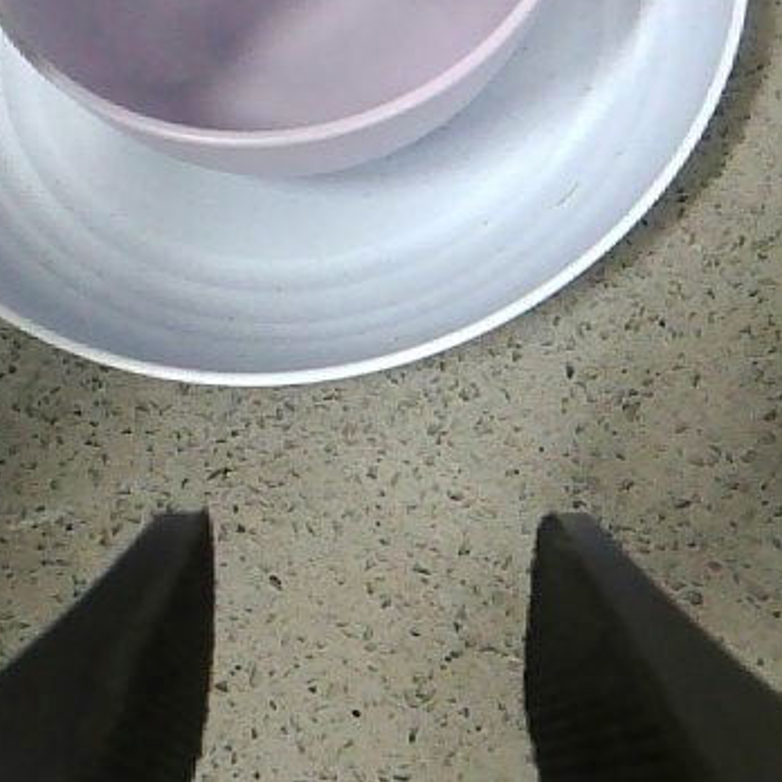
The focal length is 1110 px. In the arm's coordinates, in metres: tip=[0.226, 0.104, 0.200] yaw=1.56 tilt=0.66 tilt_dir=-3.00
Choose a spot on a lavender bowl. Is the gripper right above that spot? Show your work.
Lavender bowl: at (268, 16)
Going straight down, the gripper lands at: (431, 617)
Gap right in the picture ≈ -0.043 m
Gap up in the picture ≈ 0.151 m
Picture right, in the arm's axes = (cos(yaw), sin(yaw)) = (cos(1.56), sin(1.56)) = (0.011, 1.000)
Picture up, in the arm's axes = (-sin(yaw), cos(yaw)) = (-1.000, 0.011)
Move = gap right * picture right + gap up * picture up = -0.043 * (0.011, 1.000) + 0.151 * (-1.000, 0.011) = (-0.151, -0.041) m
Target = tip + move = (0.226, 0.104) + (-0.151, -0.041) = (0.075, 0.063) m
Distance to move = sqrt((-0.151)^2 + (-0.041)^2) = 0.156 m
Lined up (within 0.02 m)? 0.156 >= 0.02, so no
